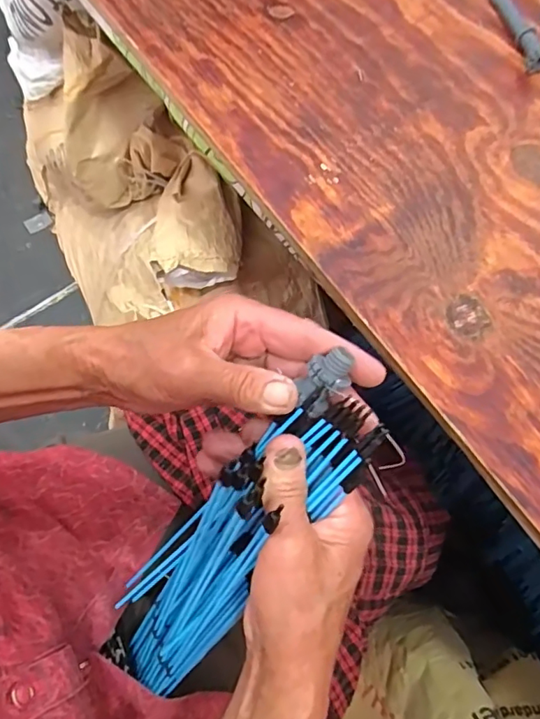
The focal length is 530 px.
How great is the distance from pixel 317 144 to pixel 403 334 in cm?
16.5

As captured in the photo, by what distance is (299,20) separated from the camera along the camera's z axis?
0.454m

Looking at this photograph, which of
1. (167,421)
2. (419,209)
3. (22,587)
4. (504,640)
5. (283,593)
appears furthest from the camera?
(504,640)

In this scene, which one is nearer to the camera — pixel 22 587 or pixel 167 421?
pixel 22 587

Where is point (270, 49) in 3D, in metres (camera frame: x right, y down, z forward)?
(0.000, -0.251, 0.441)

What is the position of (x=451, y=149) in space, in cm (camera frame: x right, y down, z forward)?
(13.7, -15.8, 40.6)

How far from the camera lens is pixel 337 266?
36.6 centimetres

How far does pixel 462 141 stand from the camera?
0.409 m

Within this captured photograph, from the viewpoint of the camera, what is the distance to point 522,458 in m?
0.317

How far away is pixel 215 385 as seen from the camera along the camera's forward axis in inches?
10.47

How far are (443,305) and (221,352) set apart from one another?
0.538 feet

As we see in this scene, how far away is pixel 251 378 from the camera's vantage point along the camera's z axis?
10.77 inches

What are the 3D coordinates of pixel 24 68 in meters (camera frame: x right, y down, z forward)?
(-0.421, -0.498, 0.926)

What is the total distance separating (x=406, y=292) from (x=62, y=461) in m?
0.345

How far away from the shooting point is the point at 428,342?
0.345m

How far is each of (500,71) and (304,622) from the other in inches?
17.14

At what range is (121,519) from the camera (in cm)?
48.0

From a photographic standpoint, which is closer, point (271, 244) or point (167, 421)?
point (167, 421)

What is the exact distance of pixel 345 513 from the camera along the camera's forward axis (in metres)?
0.274

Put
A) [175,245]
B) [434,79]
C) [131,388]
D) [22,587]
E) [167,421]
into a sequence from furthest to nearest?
[175,245]
[167,421]
[434,79]
[22,587]
[131,388]

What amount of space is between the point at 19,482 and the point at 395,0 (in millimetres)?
538

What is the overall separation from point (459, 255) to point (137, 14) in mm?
342

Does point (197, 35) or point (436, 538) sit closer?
point (197, 35)
